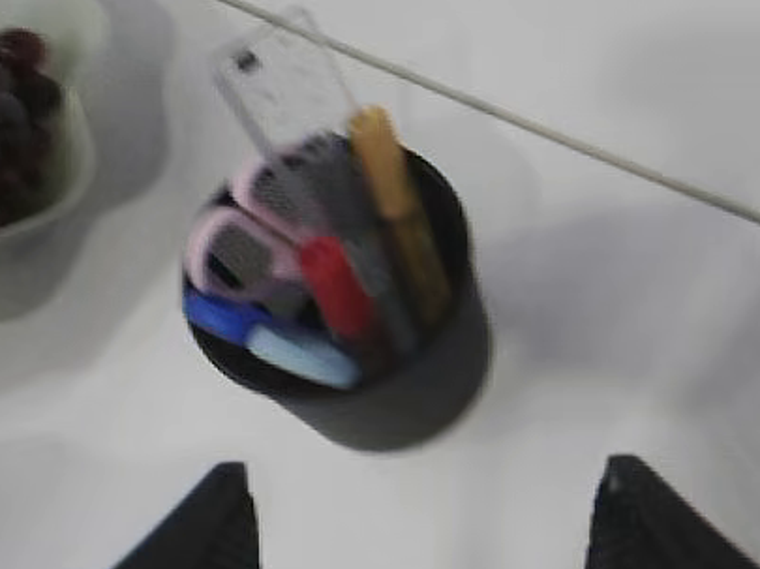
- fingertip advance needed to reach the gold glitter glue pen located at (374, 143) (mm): 137
